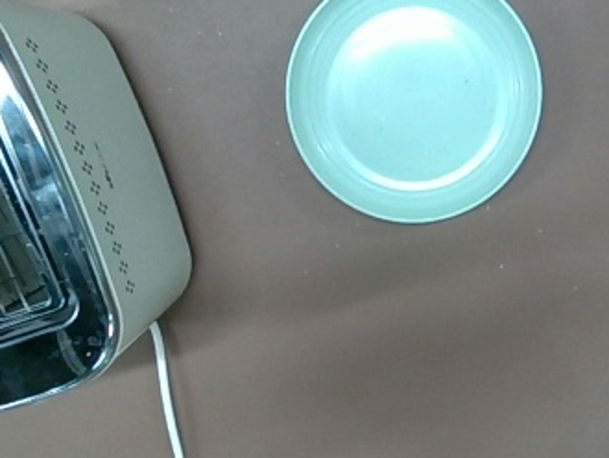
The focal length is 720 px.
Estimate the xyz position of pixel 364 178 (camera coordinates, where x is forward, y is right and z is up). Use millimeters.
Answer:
(581, 50, 41)

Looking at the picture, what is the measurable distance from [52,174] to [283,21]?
23.3 cm

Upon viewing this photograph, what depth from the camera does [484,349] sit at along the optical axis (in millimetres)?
608

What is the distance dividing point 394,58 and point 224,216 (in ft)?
0.63

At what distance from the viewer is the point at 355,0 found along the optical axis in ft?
1.80

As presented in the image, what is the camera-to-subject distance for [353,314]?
2.022 ft

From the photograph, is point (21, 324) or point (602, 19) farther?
point (602, 19)

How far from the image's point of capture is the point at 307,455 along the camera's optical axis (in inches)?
25.53

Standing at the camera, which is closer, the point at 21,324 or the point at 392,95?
the point at 21,324

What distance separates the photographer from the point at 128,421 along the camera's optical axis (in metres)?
0.66

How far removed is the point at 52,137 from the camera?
437 millimetres

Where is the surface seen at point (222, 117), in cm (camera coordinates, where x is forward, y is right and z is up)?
(59.6, -6.5, 9.1)

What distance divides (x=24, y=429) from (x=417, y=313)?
0.37m

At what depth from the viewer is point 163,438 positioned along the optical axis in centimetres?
66.1

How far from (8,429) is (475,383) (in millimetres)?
419

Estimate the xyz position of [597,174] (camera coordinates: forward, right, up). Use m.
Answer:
(0.566, 0.242, 0.045)

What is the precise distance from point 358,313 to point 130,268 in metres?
0.21

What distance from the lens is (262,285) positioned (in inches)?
24.46

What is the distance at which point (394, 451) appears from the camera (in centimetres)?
63.7

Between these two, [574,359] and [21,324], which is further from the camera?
[574,359]

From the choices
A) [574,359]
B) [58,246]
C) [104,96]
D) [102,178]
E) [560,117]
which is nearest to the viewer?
[58,246]

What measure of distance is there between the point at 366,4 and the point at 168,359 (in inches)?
13.57

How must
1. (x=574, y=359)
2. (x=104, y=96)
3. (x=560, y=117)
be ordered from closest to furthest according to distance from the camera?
(x=104, y=96), (x=560, y=117), (x=574, y=359)
